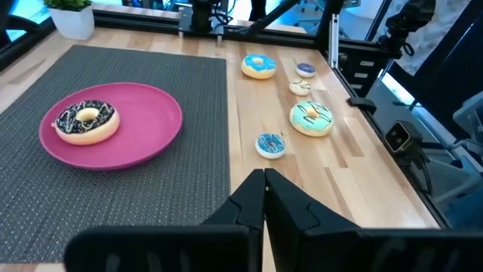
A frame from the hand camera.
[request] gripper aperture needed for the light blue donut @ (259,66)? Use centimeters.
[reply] My estimate is 8.0 centimeters.
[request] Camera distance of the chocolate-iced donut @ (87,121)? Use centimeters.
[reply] Around 34.4 centimeters.
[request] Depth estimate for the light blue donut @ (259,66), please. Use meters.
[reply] 0.560 meters.
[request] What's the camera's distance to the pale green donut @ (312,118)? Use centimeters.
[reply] Roughly 44.0 centimeters.
